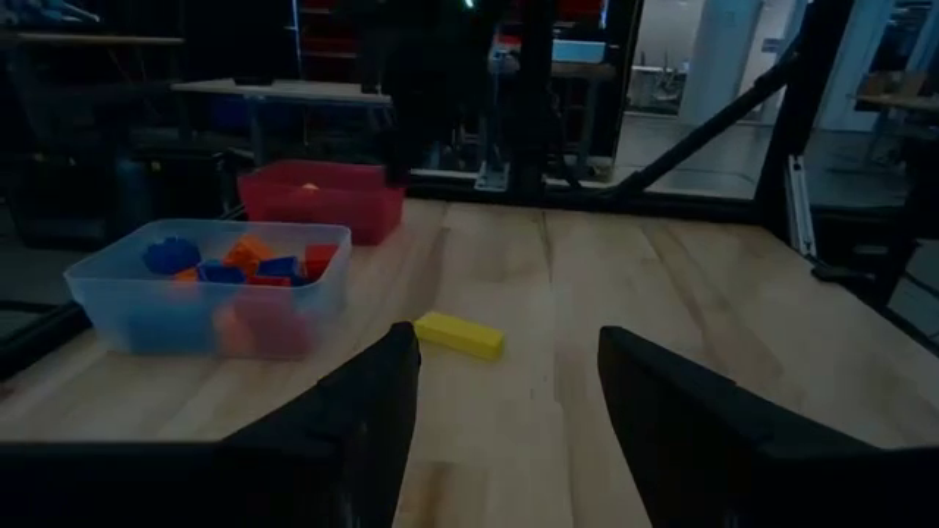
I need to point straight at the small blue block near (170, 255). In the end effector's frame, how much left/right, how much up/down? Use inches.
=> You'd move 10.9 inches left and 3.0 inches down.
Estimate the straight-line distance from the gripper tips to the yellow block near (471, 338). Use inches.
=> Around 10.8 inches, I'd say.
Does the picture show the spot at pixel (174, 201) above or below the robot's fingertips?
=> In the picture, the spot at pixel (174, 201) is above the robot's fingertips.
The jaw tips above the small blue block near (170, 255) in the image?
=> No.
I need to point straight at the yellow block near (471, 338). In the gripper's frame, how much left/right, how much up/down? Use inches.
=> It's 0.5 inches left and 5.0 inches down in the gripper's frame.
